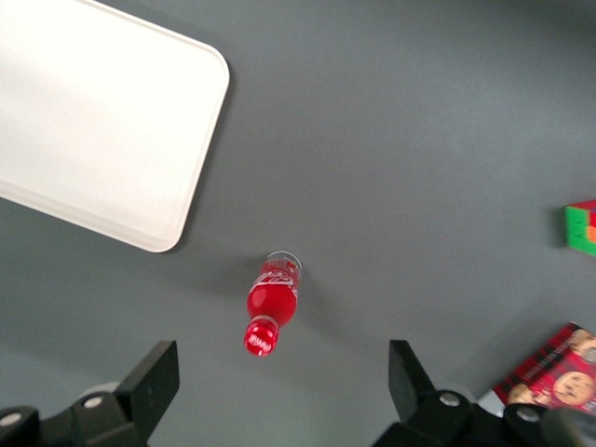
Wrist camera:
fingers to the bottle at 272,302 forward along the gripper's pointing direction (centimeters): 19.6
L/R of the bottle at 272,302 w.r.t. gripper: left
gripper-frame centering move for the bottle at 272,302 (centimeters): 2.1 left, 5.0 down
